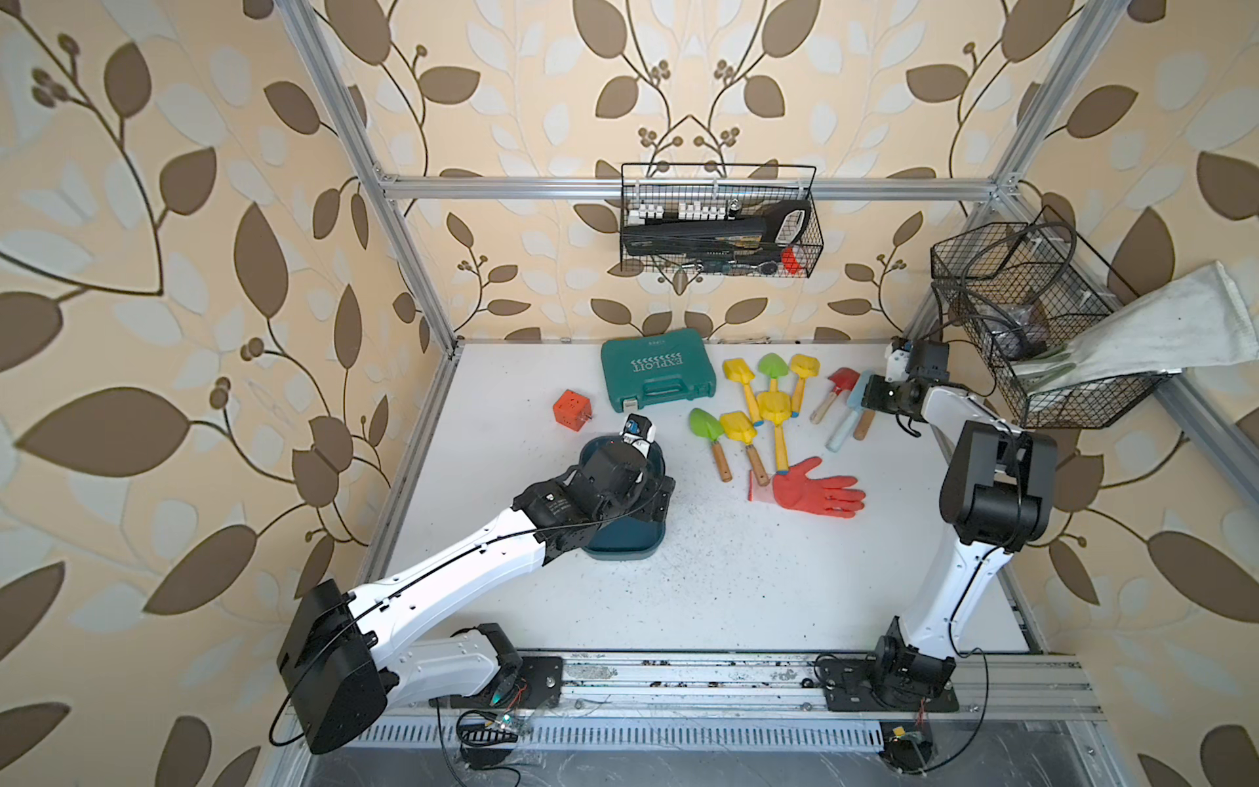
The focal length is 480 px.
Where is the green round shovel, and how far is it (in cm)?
(701, 422), 105.9 cm
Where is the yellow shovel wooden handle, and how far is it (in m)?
(804, 367), 1.155 m
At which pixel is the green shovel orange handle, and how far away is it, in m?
(771, 365), 1.172 m
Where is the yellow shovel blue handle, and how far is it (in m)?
(735, 370), 1.151 m
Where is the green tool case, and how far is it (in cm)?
(664, 366), 111.4 cm
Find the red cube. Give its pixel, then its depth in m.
(572, 409), 1.035 m
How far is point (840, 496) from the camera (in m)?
0.955
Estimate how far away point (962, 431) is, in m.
0.586
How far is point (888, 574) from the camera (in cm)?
85.9
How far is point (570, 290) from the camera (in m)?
1.143
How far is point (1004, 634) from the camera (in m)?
0.812
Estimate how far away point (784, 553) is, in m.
0.895
